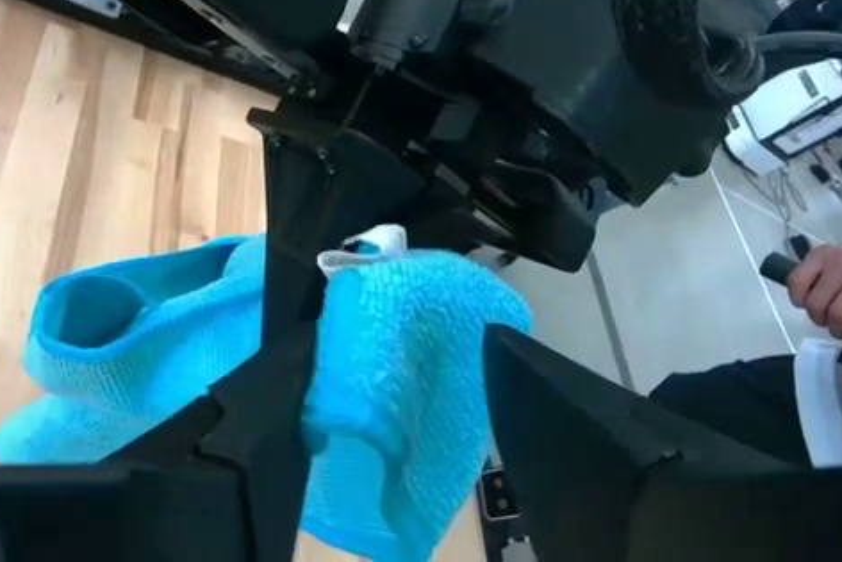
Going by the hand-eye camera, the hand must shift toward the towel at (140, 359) down.
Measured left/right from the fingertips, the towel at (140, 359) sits eight centimetres left.
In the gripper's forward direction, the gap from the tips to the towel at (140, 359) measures six centimetres.
